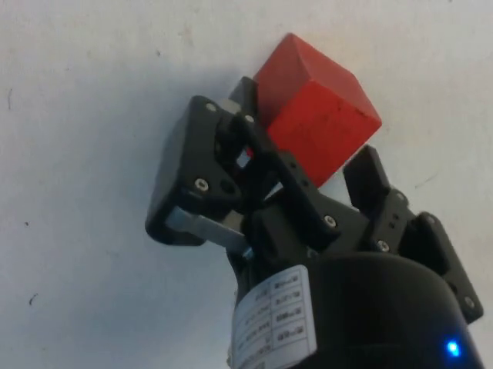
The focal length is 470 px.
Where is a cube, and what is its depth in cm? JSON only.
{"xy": [316, 118], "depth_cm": 21.7}
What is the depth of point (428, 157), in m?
0.314
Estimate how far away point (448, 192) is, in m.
0.339
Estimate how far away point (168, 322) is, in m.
0.400
